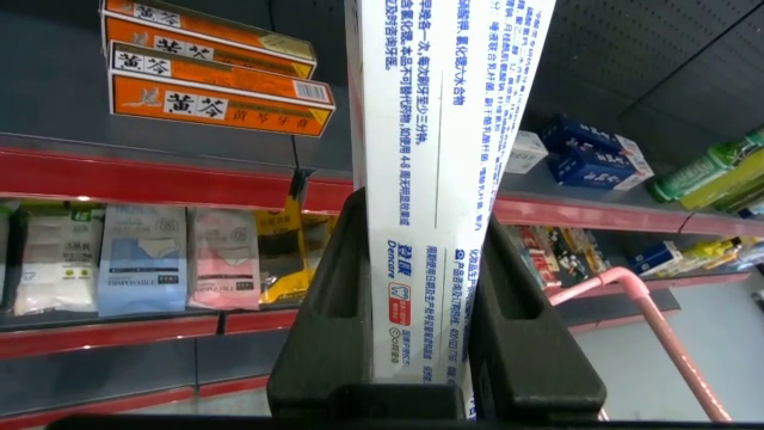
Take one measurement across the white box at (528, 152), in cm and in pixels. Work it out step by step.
Real span ≈ 5.9 cm
Opposite edges: (522, 173), (535, 133)
Span in the image = √((535 − 522)² + (173 − 133)²) = 42 px
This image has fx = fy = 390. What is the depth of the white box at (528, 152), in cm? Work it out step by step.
Distance = focal length × real span / span in the image = 390 × 5.9 / 42 = 54.8 cm
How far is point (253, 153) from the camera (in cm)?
37.0
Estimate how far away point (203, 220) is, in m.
0.720
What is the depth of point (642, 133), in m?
1.005
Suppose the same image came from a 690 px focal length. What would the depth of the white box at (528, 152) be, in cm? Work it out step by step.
Distance = focal length × real span / span in the image = 690 × 5.9 / 42 = 96.9 cm
